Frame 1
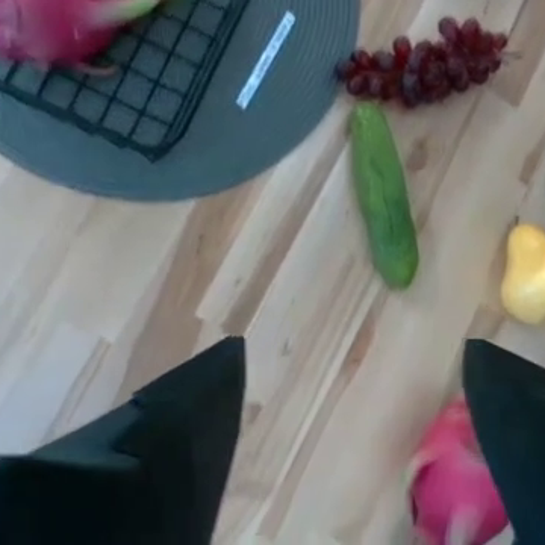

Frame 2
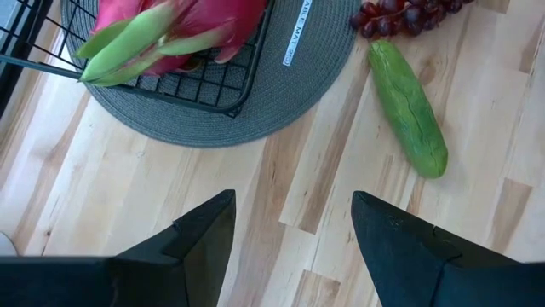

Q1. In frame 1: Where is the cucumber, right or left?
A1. Right.

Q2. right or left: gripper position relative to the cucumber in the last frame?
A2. Left.

